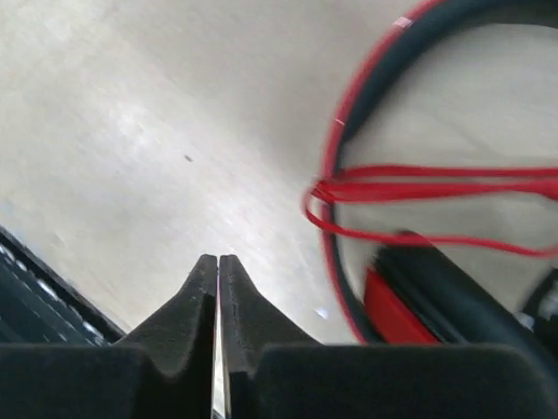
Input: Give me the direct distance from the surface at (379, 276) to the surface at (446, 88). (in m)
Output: 0.096 metres
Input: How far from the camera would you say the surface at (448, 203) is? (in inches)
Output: 9.6 inches
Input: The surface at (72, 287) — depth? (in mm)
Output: 277 millimetres
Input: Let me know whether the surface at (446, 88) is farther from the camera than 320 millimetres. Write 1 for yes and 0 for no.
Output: 0
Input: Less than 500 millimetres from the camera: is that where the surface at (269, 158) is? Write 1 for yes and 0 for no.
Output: 1
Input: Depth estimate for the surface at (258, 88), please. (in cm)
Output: 23.7 centimetres
